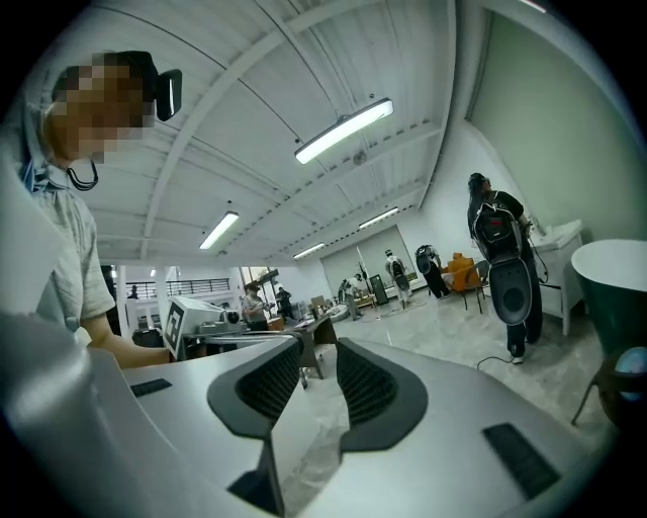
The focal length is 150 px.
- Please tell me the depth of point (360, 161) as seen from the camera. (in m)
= 1.760
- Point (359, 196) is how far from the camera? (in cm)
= 338.7
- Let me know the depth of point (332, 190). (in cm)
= 287.5
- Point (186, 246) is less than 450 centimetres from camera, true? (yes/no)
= Yes.
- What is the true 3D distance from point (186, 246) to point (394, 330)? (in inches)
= 186.1
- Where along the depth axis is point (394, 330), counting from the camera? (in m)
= 2.594
